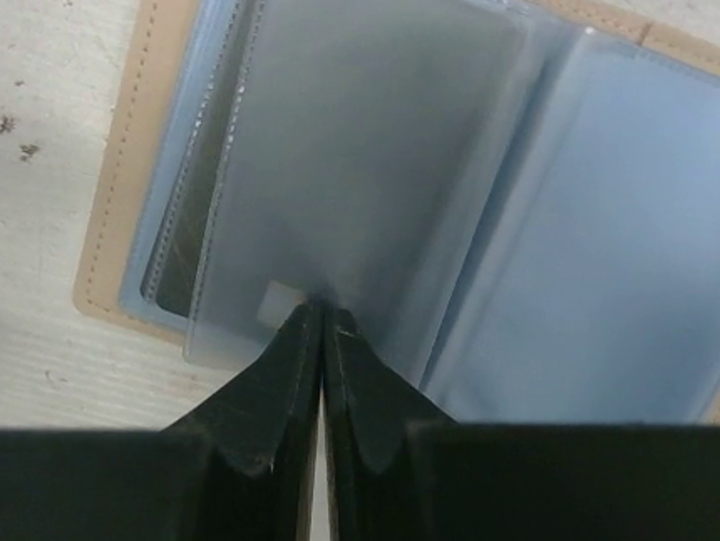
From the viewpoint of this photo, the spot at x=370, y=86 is 138 mm away.
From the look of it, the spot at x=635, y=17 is 139 mm from the camera.
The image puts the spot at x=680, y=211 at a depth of 146 mm.
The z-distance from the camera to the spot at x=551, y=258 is 148 mm.
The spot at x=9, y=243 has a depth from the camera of 153 mm.
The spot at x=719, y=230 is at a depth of 148 mm.
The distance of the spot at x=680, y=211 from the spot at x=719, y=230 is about 10 mm.
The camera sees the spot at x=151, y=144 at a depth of 144 mm.
